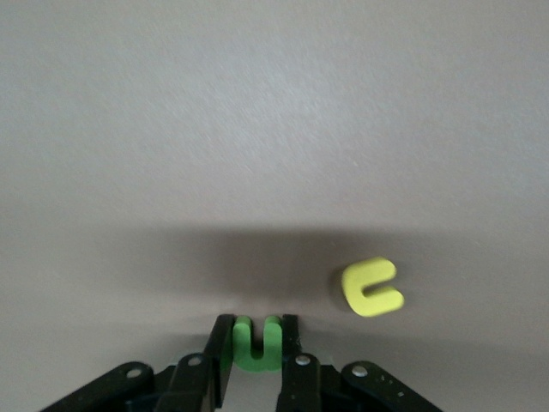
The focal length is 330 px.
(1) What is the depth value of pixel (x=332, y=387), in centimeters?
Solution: About 11.0 cm.
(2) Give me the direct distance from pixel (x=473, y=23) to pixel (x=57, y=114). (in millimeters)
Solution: About 189 mm.
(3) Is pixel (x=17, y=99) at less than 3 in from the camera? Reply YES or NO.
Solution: NO.
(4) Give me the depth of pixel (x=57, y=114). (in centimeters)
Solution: About 14.9 cm.
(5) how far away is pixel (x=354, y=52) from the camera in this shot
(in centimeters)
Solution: About 14.6 cm.
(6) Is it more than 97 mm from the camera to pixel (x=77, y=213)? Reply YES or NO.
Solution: YES.
